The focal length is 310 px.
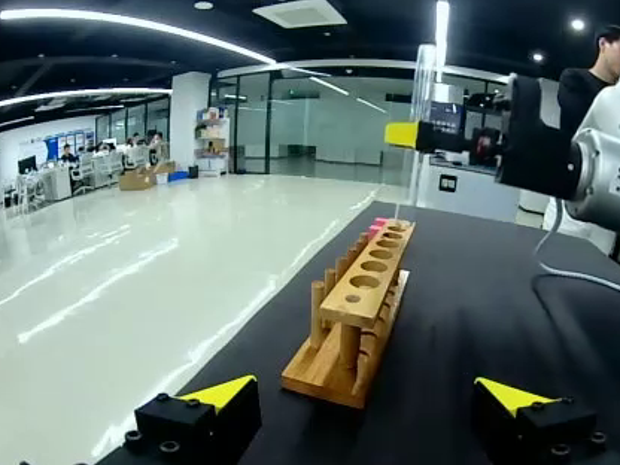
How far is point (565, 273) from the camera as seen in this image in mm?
434

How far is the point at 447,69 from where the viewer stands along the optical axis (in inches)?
179.35

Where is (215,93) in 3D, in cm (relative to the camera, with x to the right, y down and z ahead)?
(-217.8, -302.6, 619.0)

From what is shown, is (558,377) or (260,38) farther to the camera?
(260,38)

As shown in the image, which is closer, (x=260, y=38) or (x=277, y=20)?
(x=277, y=20)

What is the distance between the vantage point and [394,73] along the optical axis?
5.392 metres

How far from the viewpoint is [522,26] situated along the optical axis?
2.560 meters

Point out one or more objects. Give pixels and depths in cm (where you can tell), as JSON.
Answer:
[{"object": "tube", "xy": [424, 114]}, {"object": "rack", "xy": [358, 309], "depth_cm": 20.3}]

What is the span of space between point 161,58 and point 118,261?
401.0 centimetres

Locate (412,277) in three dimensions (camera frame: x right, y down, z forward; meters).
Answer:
(0.149, 0.066, 0.441)

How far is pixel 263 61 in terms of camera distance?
211.44 inches

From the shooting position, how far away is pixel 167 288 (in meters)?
2.192

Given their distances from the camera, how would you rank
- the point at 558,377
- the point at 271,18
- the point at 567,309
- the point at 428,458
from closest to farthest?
1. the point at 428,458
2. the point at 558,377
3. the point at 567,309
4. the point at 271,18

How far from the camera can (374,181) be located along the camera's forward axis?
5.538 metres

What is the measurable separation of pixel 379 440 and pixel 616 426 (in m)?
0.214

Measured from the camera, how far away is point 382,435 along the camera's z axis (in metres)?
0.183

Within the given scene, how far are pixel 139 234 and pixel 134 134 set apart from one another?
436.7 centimetres

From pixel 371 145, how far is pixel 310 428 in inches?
237.38
